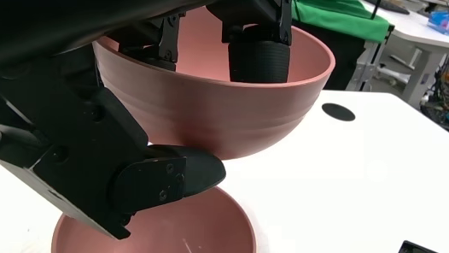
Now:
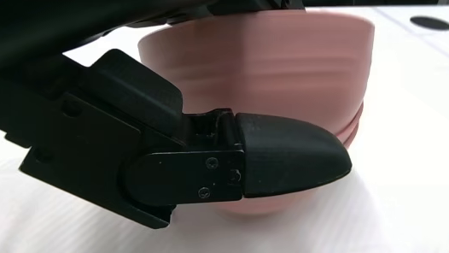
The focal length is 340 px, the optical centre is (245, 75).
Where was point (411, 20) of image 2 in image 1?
[323, 107]
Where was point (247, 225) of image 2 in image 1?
out of view
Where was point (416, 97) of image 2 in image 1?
[312, 197]
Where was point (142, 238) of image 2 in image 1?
out of view
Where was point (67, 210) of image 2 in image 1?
out of view
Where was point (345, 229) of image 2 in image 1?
out of view
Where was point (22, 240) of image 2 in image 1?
out of view
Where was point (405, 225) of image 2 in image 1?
out of view
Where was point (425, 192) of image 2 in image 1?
out of view
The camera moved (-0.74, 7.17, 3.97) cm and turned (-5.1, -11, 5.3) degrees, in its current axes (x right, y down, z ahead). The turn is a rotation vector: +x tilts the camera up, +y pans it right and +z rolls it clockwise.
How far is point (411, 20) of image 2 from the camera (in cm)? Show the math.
Same point in image 1: (323, 107)
Lens distortion: small
With the camera's turn undone = (323, 107) rotated by (5.1, 11, -5.3) degrees = (397, 67)
Parallax in y = 67 − 20 = 47 px
Pixels from centre = 67 − 75 = -8 px
Depth = (focal length × move down − pixels from centre × move ahead) ÷ parallax = (340 × 7.17 − (-8) × 3.97) ÷ 47 = (2437.8 − (-31.76)) ÷ 47 = 2469.56 ÷ 47 = 52.5 cm
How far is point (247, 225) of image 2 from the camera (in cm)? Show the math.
Same point in image 1: out of view, so can't triangulate
Estimated depth ≈ 19.1 cm
